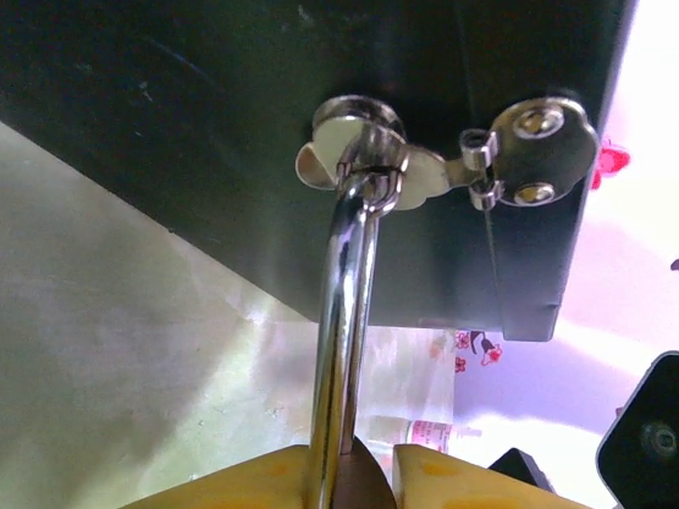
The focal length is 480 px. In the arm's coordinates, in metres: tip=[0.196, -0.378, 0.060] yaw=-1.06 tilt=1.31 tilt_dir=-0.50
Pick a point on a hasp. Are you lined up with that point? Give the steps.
Hasp: at (446, 165)
Going straight down, the gripper lands at: (163, 417)
Offset right in the image ≈ -0.018 m, after correcting for the viewing angle (in raw pixels, the point is right of the landing spot)
Offset up in the image ≈ 0.048 m
Image right, in the arm's axes = (cos(yaw), sin(yaw)) = (cos(-1.06), sin(-1.06)) = (0.489, -0.872)
Image up, in the arm's axes = (-sin(yaw), cos(yaw)) = (0.872, 0.489)
Move = offset right * image right + offset up * image up = -0.018 * (0.489, -0.872) + 0.048 * (0.872, 0.489) = (0.033, 0.039) m
Target = tip + move = (0.196, -0.378) + (0.033, 0.039) = (0.229, -0.339) m
Distance to move = sqrt(0.033^2 + 0.039^2) = 0.051 m
Lined up (within 0.02 m)? 0.051 >= 0.02, so no
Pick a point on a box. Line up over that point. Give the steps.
Box: at (203, 128)
Going straight down, the gripper lands at: (163, 417)
Offset right in the image ≈ -0.028 m, after correcting for the viewing angle (in raw pixels, the point is right of the landing spot)
Offset up in the image ≈ 0.054 m
Image right, in the arm's axes = (cos(yaw), sin(yaw)) = (cos(-1.06), sin(-1.06)) = (0.489, -0.872)
Image up, in the arm's axes = (-sin(yaw), cos(yaw)) = (0.872, 0.489)
Move = offset right * image right + offset up * image up = -0.028 * (0.489, -0.872) + 0.054 * (0.872, 0.489) = (0.033, 0.051) m
Target = tip + move = (0.196, -0.378) + (0.033, 0.051) = (0.229, -0.327) m
Distance to move = sqrt(0.033^2 + 0.051^2) = 0.061 m
Lined up before moving (within 0.02 m)? 0.061 >= 0.02, so no
